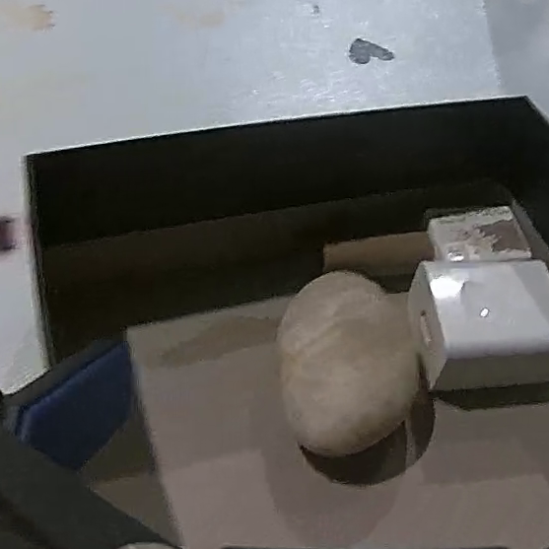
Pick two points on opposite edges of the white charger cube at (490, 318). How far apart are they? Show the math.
Real size ≈ 4.6 cm
Edges: (486, 262), (496, 386)
Size in the image = √((496 - 486)² + (386 - 262)²) = 124 px
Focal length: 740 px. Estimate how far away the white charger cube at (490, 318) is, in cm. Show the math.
Depth = focal length × real size / size in the image = 740 × 4.6 / 124 = 27.5 cm
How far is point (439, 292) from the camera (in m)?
0.26
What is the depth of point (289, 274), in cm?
29.0
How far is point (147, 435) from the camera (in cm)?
22.8
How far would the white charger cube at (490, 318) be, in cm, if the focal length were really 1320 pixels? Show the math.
Depth = focal length × real size / size in the image = 1320 × 4.6 / 124 = 49.0 cm
